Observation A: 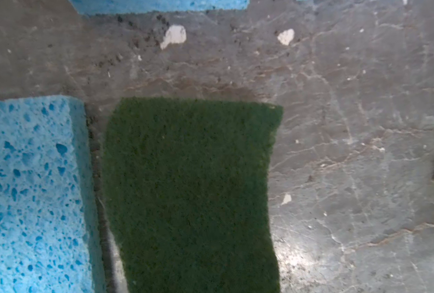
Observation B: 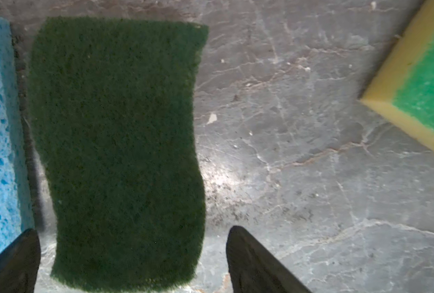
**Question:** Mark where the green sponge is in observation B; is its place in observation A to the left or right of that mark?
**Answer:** right

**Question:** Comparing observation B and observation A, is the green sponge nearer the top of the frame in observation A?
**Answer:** no

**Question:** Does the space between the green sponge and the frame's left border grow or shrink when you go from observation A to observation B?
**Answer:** shrink

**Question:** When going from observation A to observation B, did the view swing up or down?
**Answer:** down

